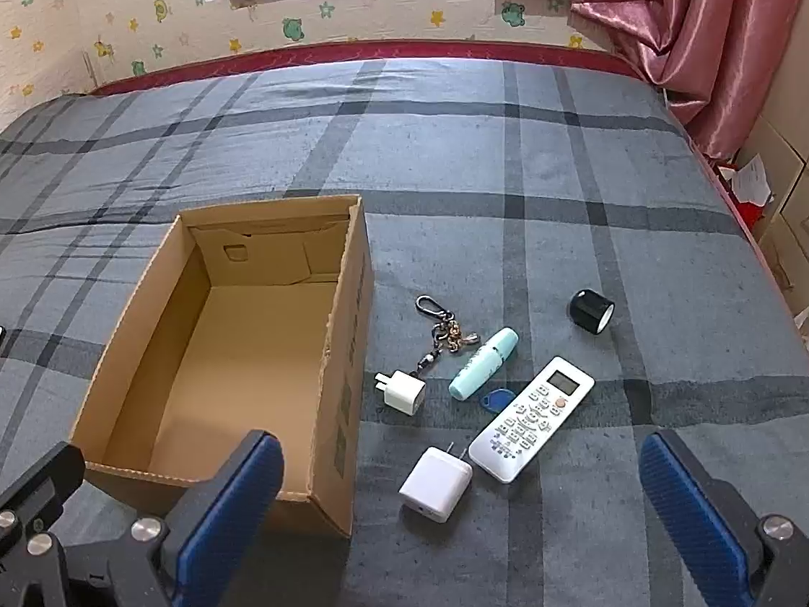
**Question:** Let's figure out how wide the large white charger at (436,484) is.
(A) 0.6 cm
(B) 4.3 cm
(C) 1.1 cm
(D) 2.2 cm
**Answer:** B

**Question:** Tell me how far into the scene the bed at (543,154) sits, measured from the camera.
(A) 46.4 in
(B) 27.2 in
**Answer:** B

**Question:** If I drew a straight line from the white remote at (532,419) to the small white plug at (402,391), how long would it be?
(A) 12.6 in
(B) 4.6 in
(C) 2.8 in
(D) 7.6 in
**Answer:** B

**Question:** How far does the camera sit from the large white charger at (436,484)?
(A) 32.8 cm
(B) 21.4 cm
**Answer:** A

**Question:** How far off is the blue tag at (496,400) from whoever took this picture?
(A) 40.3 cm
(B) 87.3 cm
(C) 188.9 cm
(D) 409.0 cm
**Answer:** A

